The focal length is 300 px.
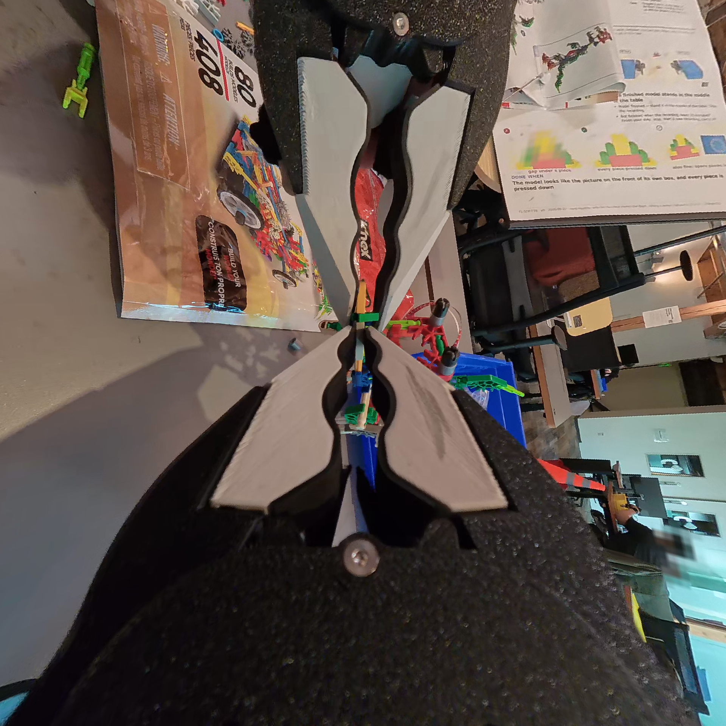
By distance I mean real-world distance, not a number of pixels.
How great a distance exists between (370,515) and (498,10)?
0.347 meters

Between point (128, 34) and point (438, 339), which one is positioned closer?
point (438, 339)

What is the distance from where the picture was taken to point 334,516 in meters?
0.283

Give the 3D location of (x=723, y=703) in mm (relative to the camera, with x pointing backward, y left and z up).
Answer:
(-3805, -4499, -4254)

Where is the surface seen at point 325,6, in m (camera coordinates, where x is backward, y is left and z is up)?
(-0.097, 0.012, 0.114)

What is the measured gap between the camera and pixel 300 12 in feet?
0.316

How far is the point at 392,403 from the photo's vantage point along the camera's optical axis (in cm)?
9.3

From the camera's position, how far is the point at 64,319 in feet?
0.547

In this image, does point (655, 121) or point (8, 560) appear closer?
point (8, 560)

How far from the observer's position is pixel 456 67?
0.370 feet

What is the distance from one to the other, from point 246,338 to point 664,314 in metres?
6.466

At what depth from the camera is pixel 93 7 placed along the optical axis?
203mm

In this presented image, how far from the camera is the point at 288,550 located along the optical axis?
52 millimetres

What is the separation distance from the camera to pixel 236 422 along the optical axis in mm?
83

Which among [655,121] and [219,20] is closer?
[219,20]

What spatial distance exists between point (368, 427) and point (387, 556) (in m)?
0.120

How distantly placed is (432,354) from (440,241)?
1.646 feet
